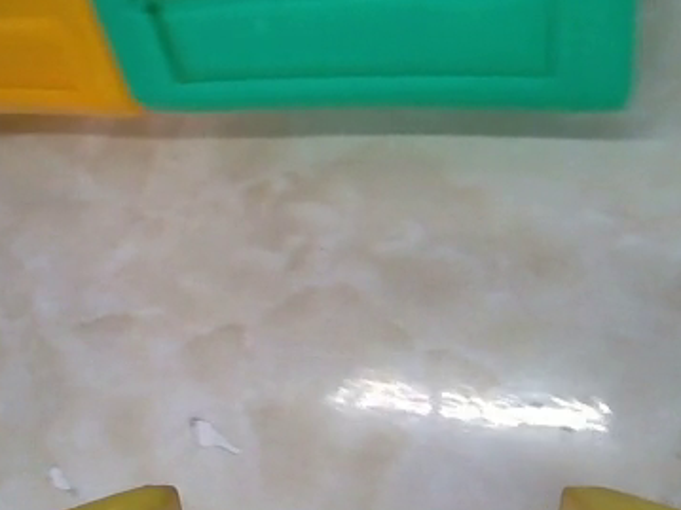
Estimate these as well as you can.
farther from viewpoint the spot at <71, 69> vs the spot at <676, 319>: the spot at <71, 69>
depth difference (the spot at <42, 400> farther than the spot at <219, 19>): 0.06 metres
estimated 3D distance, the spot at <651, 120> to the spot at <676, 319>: 0.05 metres
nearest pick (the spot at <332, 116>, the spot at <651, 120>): the spot at <651, 120>
